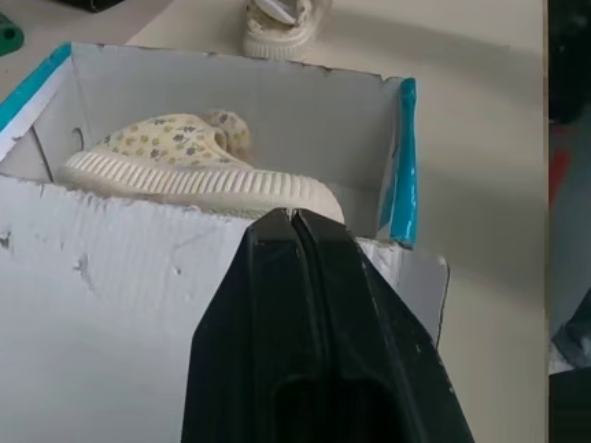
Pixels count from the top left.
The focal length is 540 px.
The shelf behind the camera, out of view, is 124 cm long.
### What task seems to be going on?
Packing shoes into a box

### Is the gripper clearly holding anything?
No, nothing clearly visible

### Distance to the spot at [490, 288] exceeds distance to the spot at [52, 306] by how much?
100 mm

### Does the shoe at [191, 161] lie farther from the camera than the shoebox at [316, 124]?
no

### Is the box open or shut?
Open

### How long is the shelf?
124 cm

